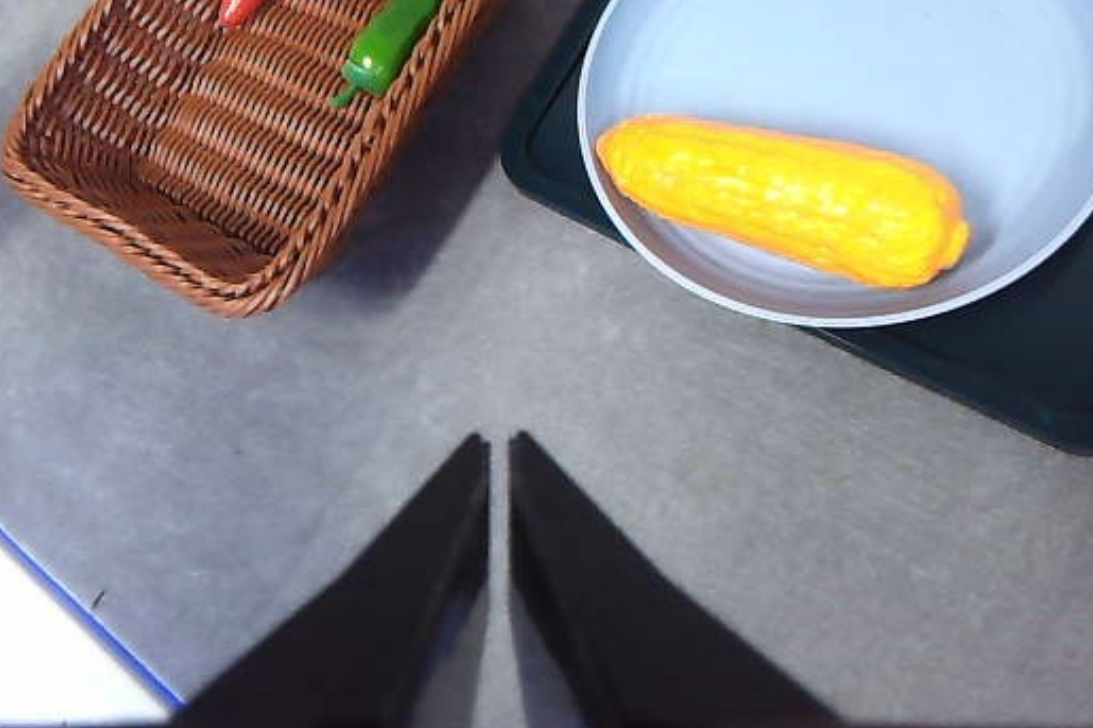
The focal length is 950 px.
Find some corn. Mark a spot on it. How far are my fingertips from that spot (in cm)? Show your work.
Where the fingertips would meet: at (502, 460), depth ≈ 12.3 cm
Corn: at (852, 211), depth ≈ 32.6 cm
Ahead = object depth - fingertip depth = 32.6 - 12.3 = 20.3 cm
Right of the fingertips ≈ 12.0 cm
Down from the fingertips ≈ -3.6 cm
Straight-line distance = √(ahead² + right² + down²) = √(20.3² + 12.0² + (-3.6)²) = 23.9 cm
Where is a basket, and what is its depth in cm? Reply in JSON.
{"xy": [187, 139], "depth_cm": 48.7}
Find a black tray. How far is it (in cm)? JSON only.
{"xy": [1051, 355], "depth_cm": 32.9}
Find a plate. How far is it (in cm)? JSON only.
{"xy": [905, 9], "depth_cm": 38.9}
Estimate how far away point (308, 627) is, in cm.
7.6
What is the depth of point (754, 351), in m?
0.37
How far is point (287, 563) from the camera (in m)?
0.40
